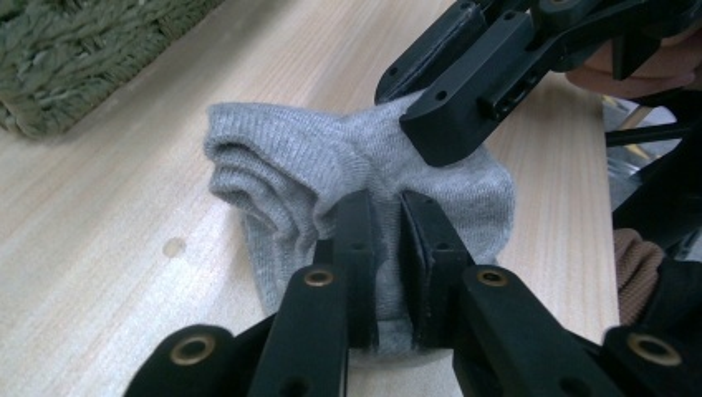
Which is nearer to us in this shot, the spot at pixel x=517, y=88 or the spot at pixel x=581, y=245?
the spot at pixel x=517, y=88
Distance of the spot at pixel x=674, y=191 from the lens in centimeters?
30.4 cm
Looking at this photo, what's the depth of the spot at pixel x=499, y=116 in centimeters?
9.4 cm
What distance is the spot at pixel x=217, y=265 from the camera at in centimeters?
10.6 cm
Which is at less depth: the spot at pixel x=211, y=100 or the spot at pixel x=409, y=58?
the spot at pixel x=409, y=58
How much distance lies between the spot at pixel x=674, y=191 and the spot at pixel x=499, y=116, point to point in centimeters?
31.7 cm
